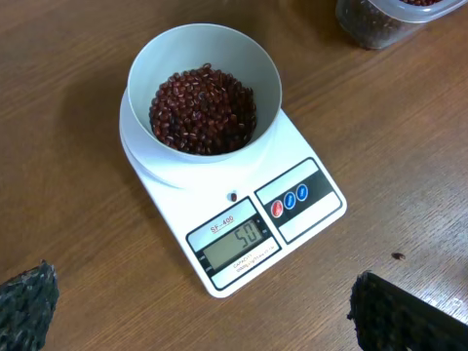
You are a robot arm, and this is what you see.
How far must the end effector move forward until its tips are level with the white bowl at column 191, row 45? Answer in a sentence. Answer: Only counting the approach direction, the white bowl is forward of the fingertip plane by 22.6 cm.
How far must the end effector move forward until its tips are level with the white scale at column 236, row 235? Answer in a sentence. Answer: Only counting the approach direction, the white scale is forward of the fingertip plane by 15.6 cm.
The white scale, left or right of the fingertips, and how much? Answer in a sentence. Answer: The side offset from the fingertips to the white scale works out to 2.4 cm right.
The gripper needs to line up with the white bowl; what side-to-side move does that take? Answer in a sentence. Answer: The off-center distance of the white bowl from the gripper centerline is 1.6 cm left.
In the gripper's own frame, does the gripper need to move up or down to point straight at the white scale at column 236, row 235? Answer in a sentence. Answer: In the end effector's frame, the vertical direction toward the white scale at column 236, row 235 is down.
